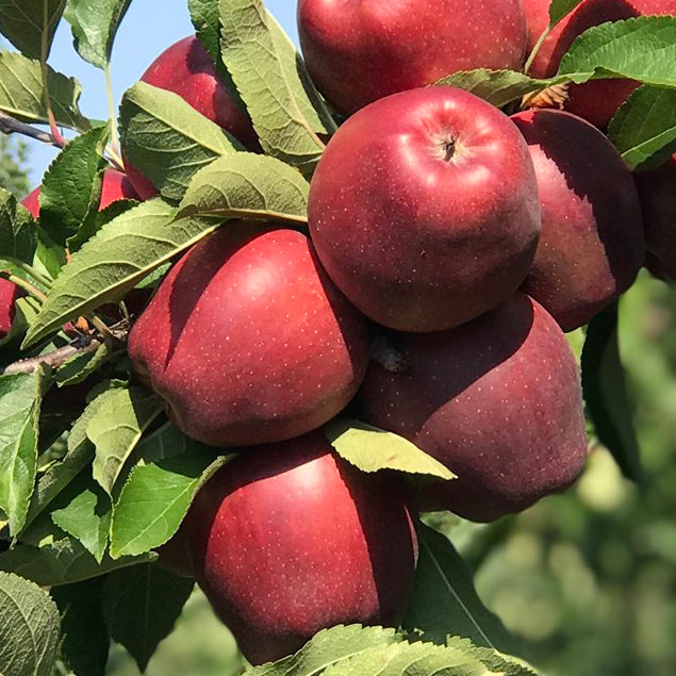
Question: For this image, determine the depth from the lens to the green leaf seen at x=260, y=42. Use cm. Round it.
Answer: Roughly 64 cm.

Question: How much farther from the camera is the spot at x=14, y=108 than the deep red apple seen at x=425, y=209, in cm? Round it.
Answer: Roughly 12 cm.

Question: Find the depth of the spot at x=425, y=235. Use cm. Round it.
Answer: Roughly 60 cm.

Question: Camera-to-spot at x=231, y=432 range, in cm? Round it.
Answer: Roughly 62 cm.

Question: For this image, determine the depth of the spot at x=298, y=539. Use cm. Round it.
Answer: Roughly 62 cm.

